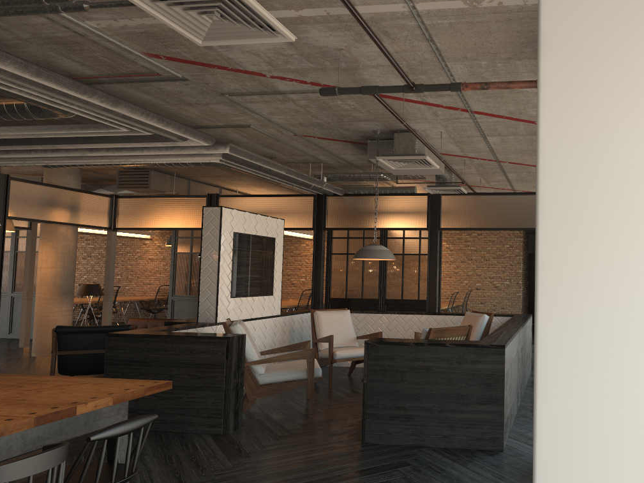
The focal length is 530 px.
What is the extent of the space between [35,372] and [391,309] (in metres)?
5.07

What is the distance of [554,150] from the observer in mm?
770

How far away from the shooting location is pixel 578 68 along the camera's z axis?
761mm

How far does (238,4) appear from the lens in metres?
2.96

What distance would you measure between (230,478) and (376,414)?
3.73 ft

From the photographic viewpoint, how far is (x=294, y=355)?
5.52 m

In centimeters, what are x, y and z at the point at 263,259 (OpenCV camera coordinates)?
(-68, 23, 729)

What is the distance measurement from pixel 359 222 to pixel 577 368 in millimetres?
8385

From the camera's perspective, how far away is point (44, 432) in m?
2.62

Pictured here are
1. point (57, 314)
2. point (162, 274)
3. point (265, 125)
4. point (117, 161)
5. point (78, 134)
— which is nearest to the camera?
point (78, 134)

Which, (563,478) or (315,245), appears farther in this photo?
(315,245)

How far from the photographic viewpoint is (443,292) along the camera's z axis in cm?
1315

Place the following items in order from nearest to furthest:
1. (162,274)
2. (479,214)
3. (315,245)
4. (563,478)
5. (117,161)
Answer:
(563,478) < (117,161) < (479,214) < (315,245) < (162,274)

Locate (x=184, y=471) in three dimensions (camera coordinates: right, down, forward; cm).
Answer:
(-89, 158, 410)

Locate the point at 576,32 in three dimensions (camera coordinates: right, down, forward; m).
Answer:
(0.39, -0.33, 0.77)

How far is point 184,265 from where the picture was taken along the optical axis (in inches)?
461

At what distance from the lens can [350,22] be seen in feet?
12.4

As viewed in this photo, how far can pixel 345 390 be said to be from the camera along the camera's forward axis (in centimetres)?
652

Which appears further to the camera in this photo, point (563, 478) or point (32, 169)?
point (32, 169)

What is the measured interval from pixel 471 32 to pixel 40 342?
903 cm

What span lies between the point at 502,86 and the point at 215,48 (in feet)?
7.41

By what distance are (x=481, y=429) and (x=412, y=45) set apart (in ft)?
9.88

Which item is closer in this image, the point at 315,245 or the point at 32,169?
the point at 315,245
